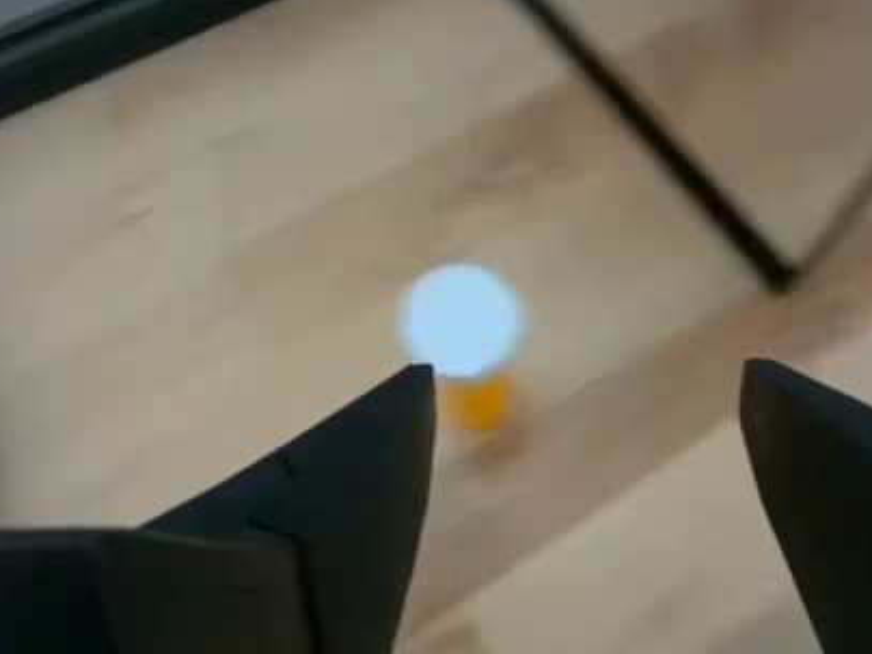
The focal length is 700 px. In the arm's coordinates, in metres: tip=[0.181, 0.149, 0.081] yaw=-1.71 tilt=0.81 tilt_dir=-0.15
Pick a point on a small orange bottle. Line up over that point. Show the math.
Small orange bottle: pixel (469, 344)
Spot straight below the gripper: (556, 493)
Offset right in the picture ~ -0.021 m
Offset up in the picture ~ 0.021 m
Picture right, in the arm's axes = (cos(yaw), sin(yaw)) = (cos(-1.71), sin(-1.71)) = (-0.139, -0.990)
Picture up, in the arm's axes = (-sin(yaw), cos(yaw)) = (0.990, -0.139)
Move = offset right * picture right + offset up * picture up = -0.021 * (-0.139, -0.990) + 0.021 * (0.990, -0.139) = (0.024, 0.018) m
New position = tip + move = (0.181, 0.149) + (0.024, 0.018) = (0.205, 0.167) m
Length of the move = sqrt(0.024**2 + 0.018**2) = 0.030 m
Lined up already (within 0.02 m)? 0.030 >= 0.02, so no
